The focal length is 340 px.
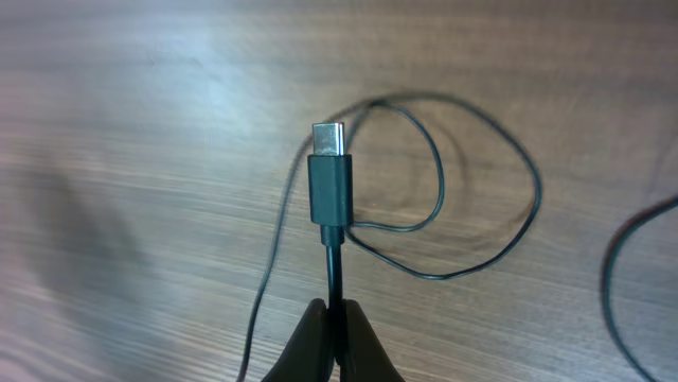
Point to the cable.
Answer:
(334,264)

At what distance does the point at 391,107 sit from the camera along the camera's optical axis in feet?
0.828

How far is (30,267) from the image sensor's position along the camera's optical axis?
1.256 ft

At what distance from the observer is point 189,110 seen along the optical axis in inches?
11.75

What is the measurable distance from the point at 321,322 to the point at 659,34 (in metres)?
0.265

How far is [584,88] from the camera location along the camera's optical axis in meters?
0.218

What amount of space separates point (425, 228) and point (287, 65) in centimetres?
16.5

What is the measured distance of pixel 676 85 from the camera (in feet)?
0.675

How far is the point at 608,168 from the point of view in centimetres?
22.1

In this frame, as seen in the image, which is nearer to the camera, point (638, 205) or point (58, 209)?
point (638, 205)

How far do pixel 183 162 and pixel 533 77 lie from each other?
284 mm

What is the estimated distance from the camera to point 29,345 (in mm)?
403

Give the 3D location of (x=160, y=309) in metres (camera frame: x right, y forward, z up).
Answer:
(-0.175, 0.341, -0.119)

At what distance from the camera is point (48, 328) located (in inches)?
15.36

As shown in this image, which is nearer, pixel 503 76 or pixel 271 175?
pixel 503 76

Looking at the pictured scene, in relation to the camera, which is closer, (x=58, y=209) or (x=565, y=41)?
(x=565, y=41)

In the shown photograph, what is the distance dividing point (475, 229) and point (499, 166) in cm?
4.8

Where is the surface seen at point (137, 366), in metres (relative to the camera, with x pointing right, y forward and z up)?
(-0.211, 0.361, -0.187)
